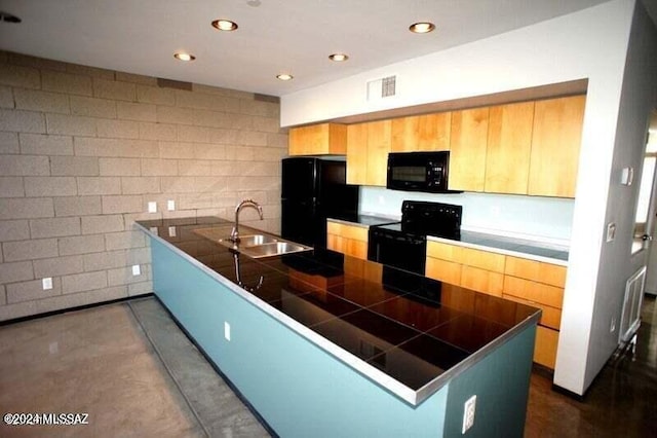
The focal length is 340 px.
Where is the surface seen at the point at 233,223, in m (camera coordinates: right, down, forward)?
(-1.06, 0.05, 3.82)

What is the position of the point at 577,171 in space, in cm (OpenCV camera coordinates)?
(177, -34, 243)

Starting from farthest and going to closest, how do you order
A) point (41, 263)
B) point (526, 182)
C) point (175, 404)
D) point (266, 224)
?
point (266, 224) → point (41, 263) → point (526, 182) → point (175, 404)

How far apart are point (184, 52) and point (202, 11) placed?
2.94 ft

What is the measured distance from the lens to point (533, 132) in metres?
2.68

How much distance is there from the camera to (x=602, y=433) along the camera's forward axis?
2.03m

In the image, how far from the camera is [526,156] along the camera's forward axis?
2736mm

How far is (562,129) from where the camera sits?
253 cm

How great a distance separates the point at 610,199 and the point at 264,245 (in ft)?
8.41

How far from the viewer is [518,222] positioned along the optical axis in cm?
321

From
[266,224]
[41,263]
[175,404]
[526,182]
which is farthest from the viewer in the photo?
[266,224]

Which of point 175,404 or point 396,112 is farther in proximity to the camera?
point 396,112

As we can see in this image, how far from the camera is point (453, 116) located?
3199 millimetres

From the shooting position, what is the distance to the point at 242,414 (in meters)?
2.11

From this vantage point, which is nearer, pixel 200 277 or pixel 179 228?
pixel 200 277

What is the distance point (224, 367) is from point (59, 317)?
2.23m

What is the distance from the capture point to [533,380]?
8.31 ft

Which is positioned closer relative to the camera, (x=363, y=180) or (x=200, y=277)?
(x=200, y=277)

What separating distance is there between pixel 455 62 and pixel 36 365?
3.99 meters

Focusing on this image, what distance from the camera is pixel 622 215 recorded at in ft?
8.02

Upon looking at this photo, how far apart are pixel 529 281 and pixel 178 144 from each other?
12.5 feet

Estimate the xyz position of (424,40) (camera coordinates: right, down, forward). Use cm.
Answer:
(72, -134, 256)

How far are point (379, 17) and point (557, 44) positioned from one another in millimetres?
1147
